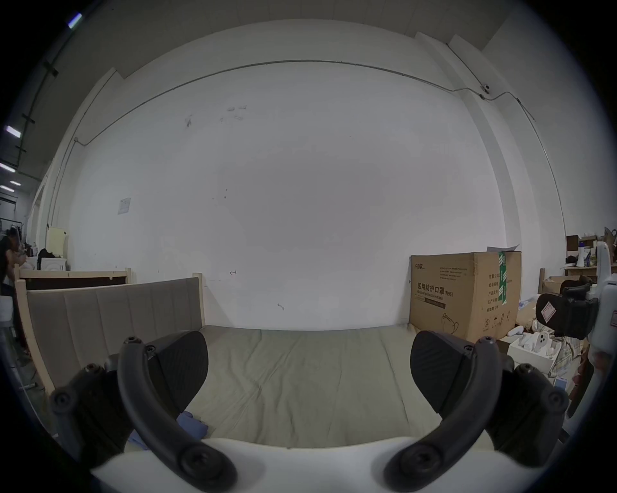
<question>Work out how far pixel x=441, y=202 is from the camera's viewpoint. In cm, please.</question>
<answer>Pixel x=441, y=202 sits about 124.7 centimetres away.</answer>
